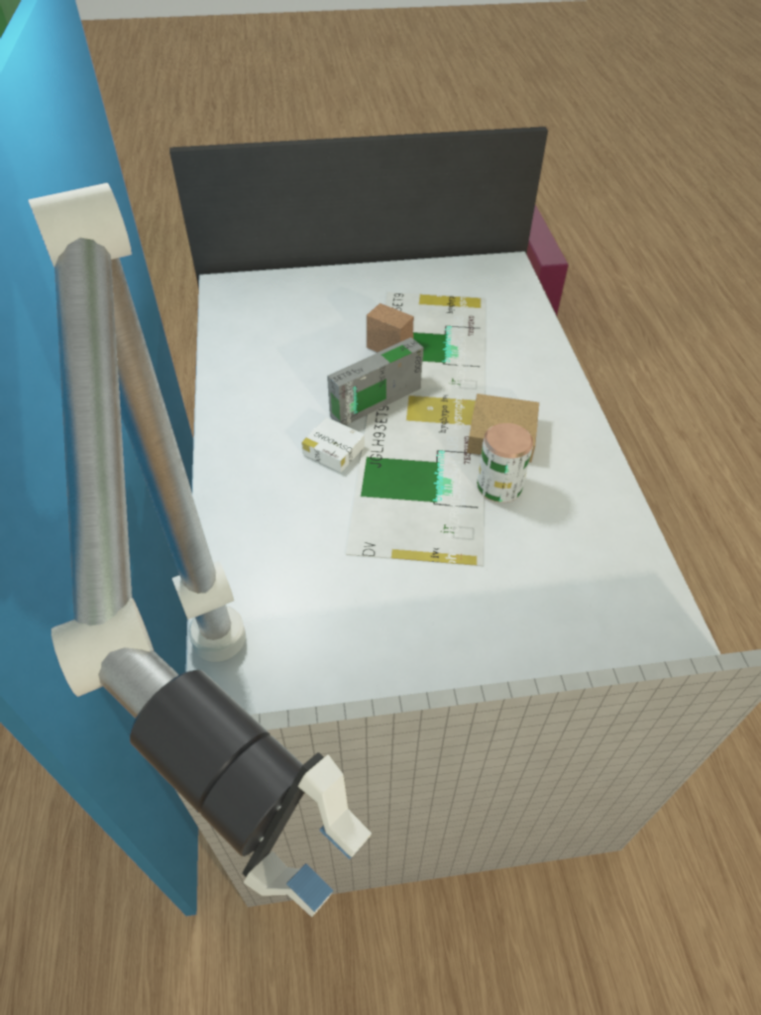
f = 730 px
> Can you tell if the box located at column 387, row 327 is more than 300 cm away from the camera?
Nope.
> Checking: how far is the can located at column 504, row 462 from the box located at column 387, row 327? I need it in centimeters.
About 40 cm.
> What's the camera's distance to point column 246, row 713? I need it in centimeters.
About 52 cm.
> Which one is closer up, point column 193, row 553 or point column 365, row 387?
Point column 193, row 553.
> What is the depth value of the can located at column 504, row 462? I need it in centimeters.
About 108 cm.
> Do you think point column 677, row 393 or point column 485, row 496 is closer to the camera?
Point column 485, row 496.
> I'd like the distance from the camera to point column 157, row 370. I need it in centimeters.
About 154 cm.
